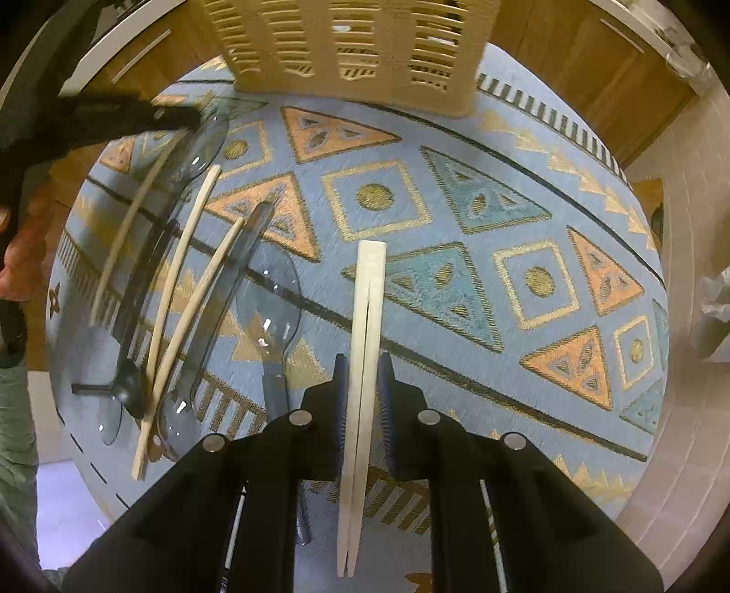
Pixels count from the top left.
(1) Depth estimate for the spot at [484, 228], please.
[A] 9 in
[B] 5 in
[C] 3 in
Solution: [B] 5 in
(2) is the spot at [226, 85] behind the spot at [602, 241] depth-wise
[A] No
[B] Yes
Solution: [B] Yes
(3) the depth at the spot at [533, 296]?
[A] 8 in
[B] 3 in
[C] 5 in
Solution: [C] 5 in
